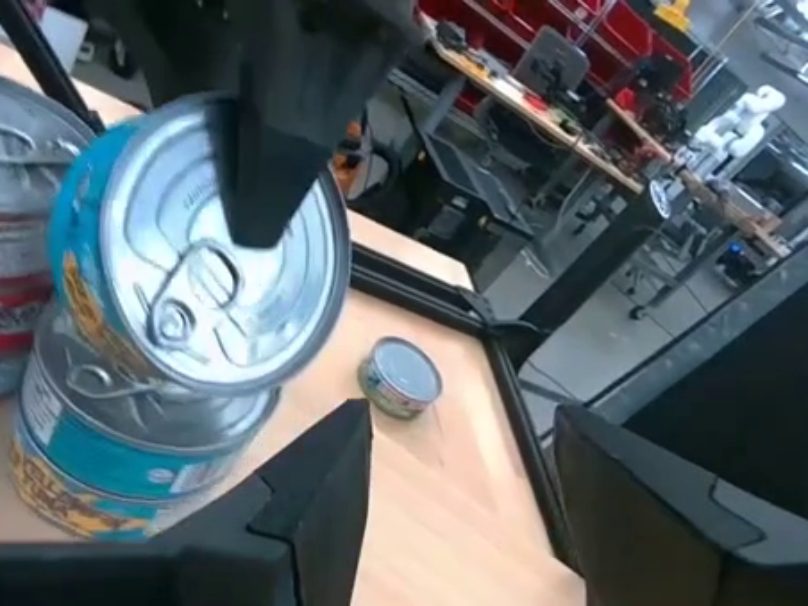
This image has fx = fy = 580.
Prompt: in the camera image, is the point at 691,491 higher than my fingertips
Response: no

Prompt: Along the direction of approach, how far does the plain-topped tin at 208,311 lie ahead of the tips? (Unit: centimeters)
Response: 5.5 cm

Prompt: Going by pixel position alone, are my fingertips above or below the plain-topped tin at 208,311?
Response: below

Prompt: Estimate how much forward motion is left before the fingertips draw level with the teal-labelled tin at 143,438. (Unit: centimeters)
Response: 5.6 cm

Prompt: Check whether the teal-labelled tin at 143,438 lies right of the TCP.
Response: no

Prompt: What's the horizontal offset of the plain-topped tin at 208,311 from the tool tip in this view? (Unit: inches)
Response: 2.6 in left

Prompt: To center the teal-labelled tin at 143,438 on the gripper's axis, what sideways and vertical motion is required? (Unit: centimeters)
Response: 9.1 cm left, then 3.8 cm down

